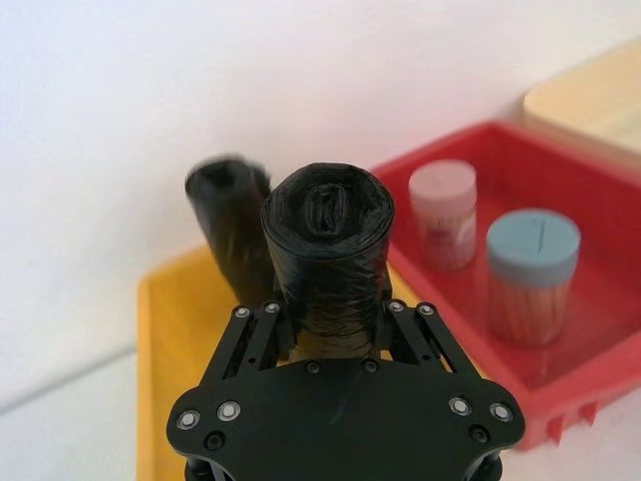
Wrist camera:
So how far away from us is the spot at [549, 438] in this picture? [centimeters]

22.7 centimeters from the camera.

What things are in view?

Two black plastic rolls, a yellow bin, a red bin holding two lidded containers, part of a beige tray, and a black gripper are in view.

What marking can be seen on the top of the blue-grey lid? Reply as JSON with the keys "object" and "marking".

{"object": "blue-grey lid", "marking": "a thin dark line"}

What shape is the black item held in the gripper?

A cylinder

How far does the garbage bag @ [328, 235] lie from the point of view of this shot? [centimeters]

It's 12.6 centimeters away.

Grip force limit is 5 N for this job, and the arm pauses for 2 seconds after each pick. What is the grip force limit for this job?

5 N

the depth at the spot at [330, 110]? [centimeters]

The camera is 32.2 centimeters from the spot at [330, 110].

